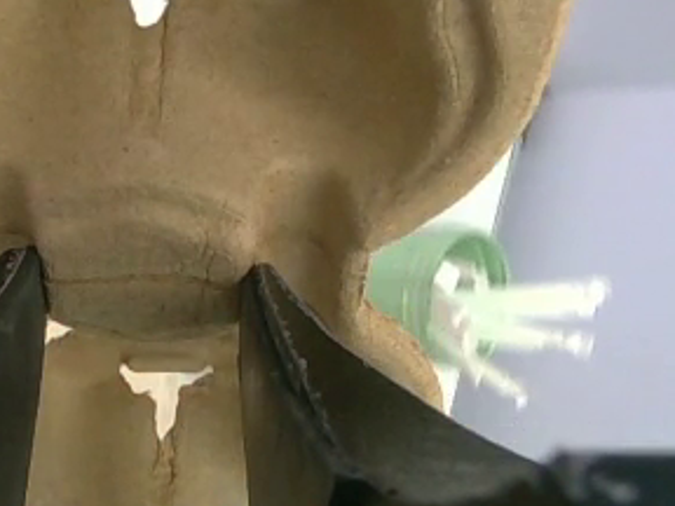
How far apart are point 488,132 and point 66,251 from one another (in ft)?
0.21

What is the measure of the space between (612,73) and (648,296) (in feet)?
0.79

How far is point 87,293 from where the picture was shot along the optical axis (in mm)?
144

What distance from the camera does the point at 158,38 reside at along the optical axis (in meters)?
0.14

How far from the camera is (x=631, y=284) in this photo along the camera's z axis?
990mm

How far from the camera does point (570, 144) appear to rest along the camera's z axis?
3.561 ft

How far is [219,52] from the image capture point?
14.4cm

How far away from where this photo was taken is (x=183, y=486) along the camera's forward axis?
16.4cm

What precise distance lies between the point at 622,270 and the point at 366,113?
910mm

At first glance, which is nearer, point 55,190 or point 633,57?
point 55,190

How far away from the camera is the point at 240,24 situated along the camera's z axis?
145mm

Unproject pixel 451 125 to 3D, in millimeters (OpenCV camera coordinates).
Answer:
(15, -17, 126)

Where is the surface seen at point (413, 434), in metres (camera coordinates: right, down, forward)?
(0.006, 0.015, 0.083)

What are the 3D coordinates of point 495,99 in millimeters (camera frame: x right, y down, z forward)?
(20, -20, 122)

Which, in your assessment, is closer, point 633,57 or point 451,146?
point 451,146

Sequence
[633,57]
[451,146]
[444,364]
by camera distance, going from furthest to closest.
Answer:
[633,57] > [444,364] > [451,146]

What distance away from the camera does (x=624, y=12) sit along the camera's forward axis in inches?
35.53

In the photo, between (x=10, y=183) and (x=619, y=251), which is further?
(x=619, y=251)

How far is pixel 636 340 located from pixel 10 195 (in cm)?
90.4

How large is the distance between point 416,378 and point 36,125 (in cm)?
7.5

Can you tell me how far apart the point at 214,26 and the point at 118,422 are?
0.07 meters

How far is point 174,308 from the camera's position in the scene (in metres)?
0.15

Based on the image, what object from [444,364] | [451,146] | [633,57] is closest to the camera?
[451,146]
